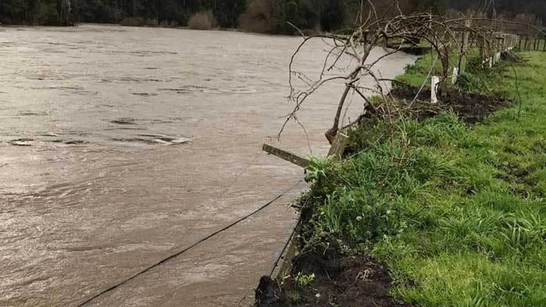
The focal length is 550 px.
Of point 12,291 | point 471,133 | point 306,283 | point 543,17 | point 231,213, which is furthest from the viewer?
point 543,17

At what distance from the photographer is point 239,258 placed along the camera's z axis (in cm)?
511

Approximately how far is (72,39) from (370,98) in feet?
107

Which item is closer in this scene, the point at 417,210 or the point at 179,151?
the point at 417,210

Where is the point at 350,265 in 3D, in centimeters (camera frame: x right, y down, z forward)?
(55, 79, 387)

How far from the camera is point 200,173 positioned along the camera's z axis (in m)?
7.63

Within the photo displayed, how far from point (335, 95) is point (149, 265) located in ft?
38.3

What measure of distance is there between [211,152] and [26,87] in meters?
7.85

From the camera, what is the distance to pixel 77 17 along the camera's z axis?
7281 centimetres

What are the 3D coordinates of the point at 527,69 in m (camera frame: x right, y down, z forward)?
(8.35, -2.77, 18.03)

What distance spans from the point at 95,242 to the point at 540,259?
3897mm

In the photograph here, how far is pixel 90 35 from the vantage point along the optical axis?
43.7m

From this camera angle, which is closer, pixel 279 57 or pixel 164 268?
pixel 164 268

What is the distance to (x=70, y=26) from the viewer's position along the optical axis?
63.2 m

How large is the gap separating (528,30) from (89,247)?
32143 mm

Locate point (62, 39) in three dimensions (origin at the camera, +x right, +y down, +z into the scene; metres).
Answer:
(-14.14, -7.68, 36.91)

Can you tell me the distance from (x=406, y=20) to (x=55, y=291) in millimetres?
5687

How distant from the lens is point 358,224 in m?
4.43

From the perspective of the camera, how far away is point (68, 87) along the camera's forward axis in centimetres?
1487

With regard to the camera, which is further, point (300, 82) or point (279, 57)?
point (279, 57)

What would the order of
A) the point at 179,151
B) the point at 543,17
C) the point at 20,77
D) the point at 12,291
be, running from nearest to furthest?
the point at 12,291
the point at 179,151
the point at 20,77
the point at 543,17

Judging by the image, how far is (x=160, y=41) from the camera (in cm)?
4194

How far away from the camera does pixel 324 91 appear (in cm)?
1647
